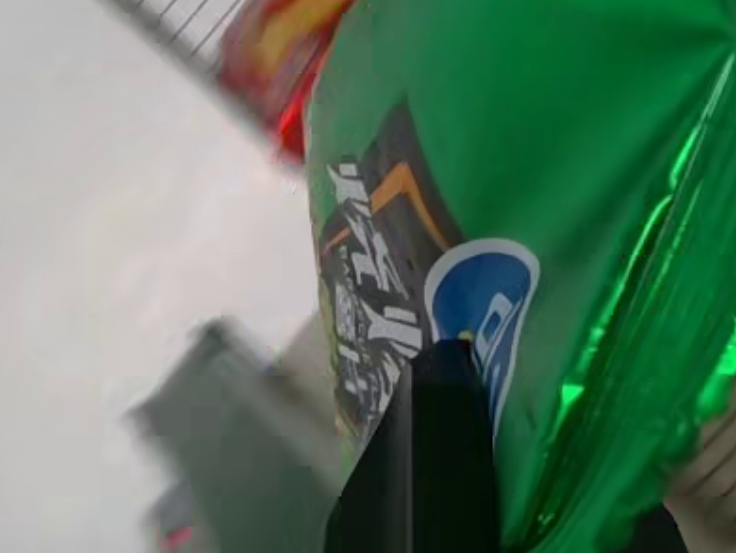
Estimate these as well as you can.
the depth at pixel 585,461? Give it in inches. 2.4
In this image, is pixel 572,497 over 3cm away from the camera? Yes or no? yes
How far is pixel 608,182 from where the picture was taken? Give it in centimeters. 6.6
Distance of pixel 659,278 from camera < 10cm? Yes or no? yes
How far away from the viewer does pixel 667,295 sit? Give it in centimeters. 6.0
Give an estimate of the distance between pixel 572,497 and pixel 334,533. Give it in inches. 1.0
